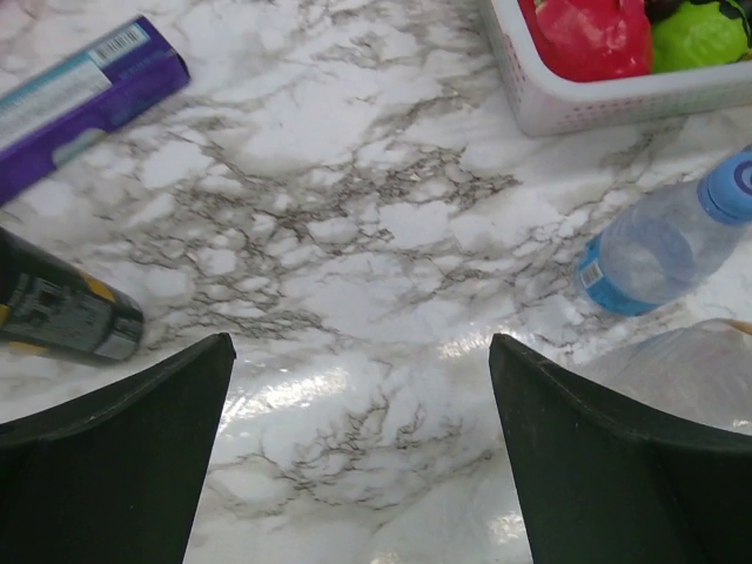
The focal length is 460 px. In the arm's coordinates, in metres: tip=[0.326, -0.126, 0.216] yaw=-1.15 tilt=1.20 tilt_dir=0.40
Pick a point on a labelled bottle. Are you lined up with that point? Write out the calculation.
Labelled bottle: pixel (61, 314)
Spot straight below the gripper: (358, 399)
Offset right in the picture: about -0.162 m
Offset up in the picture: about 0.036 m
Picture right, in the arm's axes = (cos(yaw), sin(yaw)) = (cos(-1.15), sin(-1.15)) = (0.408, -0.913)
Picture up, in the arm's axes = (-sin(yaw), cos(yaw)) = (0.913, 0.408)
Move = offset right * picture right + offset up * picture up = -0.162 * (0.408, -0.913) + 0.036 * (0.913, 0.408) = (-0.033, 0.163) m
New position = tip + move = (0.326, -0.126) + (-0.033, 0.163) = (0.293, 0.037) m
Distance to move = sqrt((-0.033)^2 + 0.163^2) = 0.166 m
Lined up (within 0.02 m)? 0.166 >= 0.02, so no
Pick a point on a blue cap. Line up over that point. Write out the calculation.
Blue cap: pixel (724, 190)
Spot straight below the gripper: (358, 399)
Offset right in the picture: about 0.172 m
Offset up in the picture: about 0.082 m
Picture right, in the arm's axes = (cos(yaw), sin(yaw)) = (cos(-1.15), sin(-1.15)) = (0.408, -0.913)
Picture up, in the arm's axes = (-sin(yaw), cos(yaw)) = (0.913, 0.408)
Move = offset right * picture right + offset up * picture up = 0.172 * (0.408, -0.913) + 0.082 * (0.913, 0.408) = (0.145, -0.124) m
New position = tip + move = (0.326, -0.126) + (0.145, -0.124) = (0.471, -0.250) m
Distance to move = sqrt(0.145^2 + (-0.124)^2) = 0.191 m
Lined up to begin with (within 0.02 m)? 0.191 >= 0.02, so no
